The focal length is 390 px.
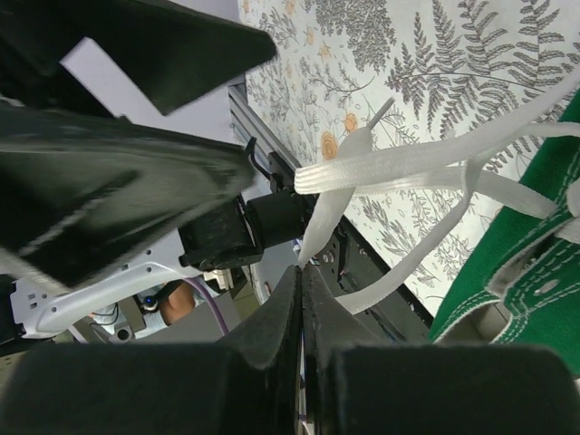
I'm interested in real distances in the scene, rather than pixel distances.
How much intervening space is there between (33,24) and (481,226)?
242 mm

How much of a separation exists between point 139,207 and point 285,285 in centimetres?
5.9

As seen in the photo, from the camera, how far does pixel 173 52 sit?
0.627ft

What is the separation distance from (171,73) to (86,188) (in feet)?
0.309

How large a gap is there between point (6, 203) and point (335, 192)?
4.29 inches

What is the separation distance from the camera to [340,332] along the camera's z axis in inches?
3.21

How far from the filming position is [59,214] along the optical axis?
0.137 meters

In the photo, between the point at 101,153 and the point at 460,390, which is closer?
the point at 460,390

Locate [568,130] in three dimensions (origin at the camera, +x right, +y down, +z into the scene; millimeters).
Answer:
(86, -27, 117)

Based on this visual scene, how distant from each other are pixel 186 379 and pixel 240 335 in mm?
49

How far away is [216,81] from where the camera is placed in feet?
0.657

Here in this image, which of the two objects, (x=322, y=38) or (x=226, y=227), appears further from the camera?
(x=226, y=227)

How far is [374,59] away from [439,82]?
0.216ft

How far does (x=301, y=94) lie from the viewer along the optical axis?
1.340 ft

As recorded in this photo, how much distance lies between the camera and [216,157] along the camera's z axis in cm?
12.3

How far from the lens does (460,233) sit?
242 millimetres

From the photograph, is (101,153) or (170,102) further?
(170,102)

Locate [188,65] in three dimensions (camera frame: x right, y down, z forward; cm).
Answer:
(-5.0, -7.5, 19.6)

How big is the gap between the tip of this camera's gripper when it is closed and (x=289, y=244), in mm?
447

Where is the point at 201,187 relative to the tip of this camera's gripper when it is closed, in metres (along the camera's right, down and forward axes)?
(-0.034, -0.030, -0.019)

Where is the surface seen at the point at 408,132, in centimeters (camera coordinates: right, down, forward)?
(8.0, -5.7, 26.2)

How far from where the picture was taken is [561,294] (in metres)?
0.129

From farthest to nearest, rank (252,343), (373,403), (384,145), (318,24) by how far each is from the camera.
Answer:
(318,24) > (384,145) > (252,343) > (373,403)

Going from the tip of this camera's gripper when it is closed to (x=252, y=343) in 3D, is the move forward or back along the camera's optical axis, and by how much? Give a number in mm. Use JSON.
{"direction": "back", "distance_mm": 74}

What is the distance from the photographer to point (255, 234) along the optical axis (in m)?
0.444

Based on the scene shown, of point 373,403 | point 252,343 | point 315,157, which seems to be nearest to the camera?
point 373,403

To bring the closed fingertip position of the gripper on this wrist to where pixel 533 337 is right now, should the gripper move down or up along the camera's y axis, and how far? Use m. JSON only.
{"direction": "down", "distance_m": 0.029}
